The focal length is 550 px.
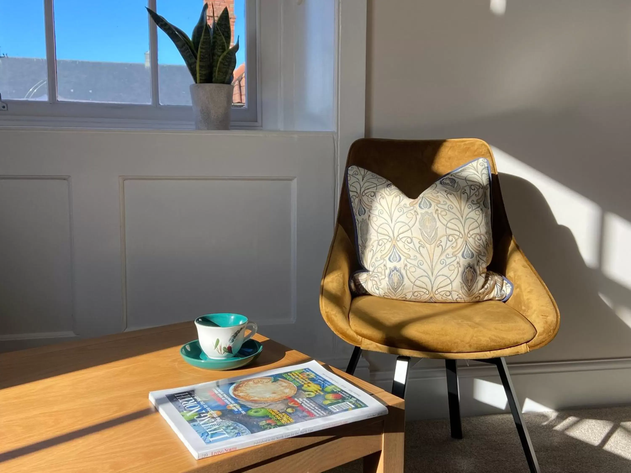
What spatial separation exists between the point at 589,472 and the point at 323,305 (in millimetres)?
879

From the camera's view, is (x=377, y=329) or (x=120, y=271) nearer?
(x=377, y=329)

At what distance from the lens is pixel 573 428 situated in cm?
174

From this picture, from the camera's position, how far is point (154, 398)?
0.78m

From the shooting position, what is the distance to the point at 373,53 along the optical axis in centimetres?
172

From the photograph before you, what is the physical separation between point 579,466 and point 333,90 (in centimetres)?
129

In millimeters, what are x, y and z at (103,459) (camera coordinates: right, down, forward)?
(-246, 259, 636)

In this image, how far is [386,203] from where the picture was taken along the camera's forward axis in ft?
4.92

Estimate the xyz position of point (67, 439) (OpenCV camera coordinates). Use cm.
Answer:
(-31, 25, 68)

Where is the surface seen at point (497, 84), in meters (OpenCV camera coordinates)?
(0.59, -0.49, 1.79)

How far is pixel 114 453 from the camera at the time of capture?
650 mm

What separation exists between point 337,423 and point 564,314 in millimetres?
1429

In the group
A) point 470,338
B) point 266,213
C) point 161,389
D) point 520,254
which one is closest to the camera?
point 161,389

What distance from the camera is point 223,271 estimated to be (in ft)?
5.68

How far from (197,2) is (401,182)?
1051 mm

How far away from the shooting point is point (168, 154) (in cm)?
165

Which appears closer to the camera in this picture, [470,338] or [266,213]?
[470,338]

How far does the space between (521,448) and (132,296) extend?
1247 mm

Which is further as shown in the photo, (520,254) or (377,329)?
(520,254)

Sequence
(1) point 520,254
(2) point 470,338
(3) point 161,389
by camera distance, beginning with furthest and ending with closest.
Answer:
1. (1) point 520,254
2. (2) point 470,338
3. (3) point 161,389

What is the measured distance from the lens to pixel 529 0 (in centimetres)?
176

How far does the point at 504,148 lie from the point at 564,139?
0.21 metres

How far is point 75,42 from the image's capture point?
1.92 meters
